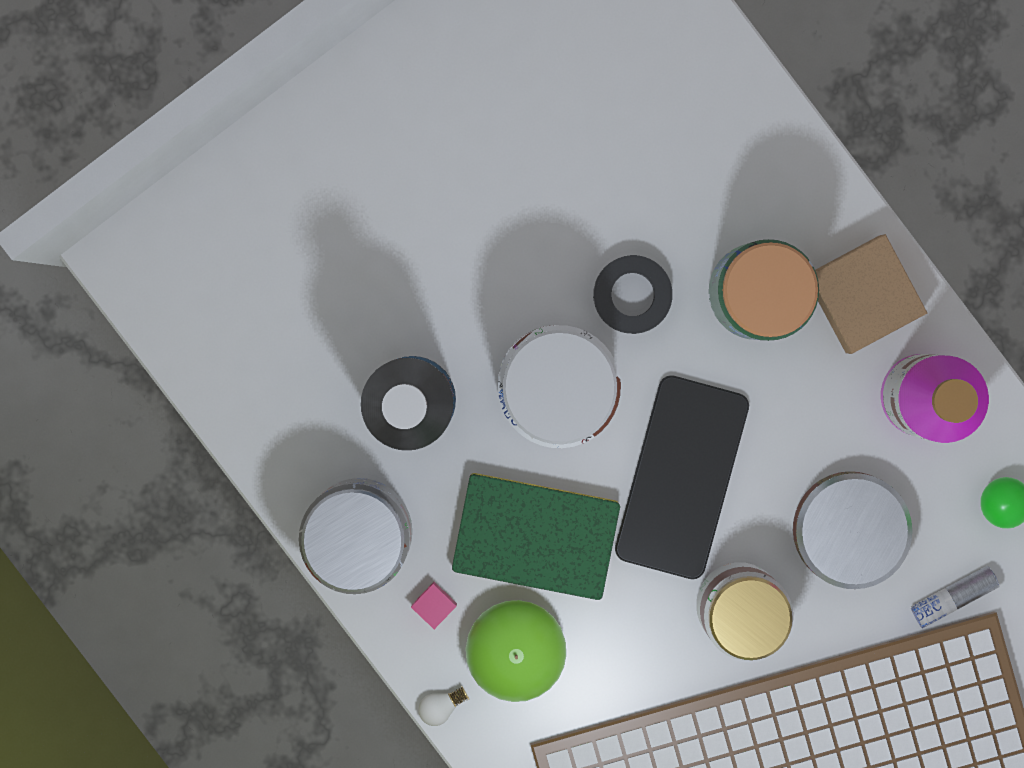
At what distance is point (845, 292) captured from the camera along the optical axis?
215.5 cm

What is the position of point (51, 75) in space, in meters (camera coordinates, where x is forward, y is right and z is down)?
(2.904, -0.451, -0.302)

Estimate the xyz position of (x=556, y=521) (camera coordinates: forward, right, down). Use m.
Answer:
(2.172, 0.033, 0.101)

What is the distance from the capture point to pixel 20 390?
291.0 cm

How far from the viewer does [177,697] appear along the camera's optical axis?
9.569 feet

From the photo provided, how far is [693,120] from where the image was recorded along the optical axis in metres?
2.19

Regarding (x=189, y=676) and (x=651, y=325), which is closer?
(x=651, y=325)

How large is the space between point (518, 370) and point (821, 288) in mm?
247

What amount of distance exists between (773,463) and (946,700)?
0.22m

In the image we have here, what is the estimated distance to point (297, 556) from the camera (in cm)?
219.8

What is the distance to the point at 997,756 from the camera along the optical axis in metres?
2.19

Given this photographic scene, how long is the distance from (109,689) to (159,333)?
2.653ft

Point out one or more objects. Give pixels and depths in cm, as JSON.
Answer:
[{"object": "battery", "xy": [955, 596], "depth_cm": 218.2}]

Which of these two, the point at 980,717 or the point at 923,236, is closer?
the point at 980,717

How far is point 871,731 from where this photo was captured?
218.5 centimetres

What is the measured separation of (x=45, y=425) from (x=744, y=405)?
95.8 centimetres

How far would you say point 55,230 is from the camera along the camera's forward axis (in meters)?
2.05

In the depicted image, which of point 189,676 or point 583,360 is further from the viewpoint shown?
point 189,676
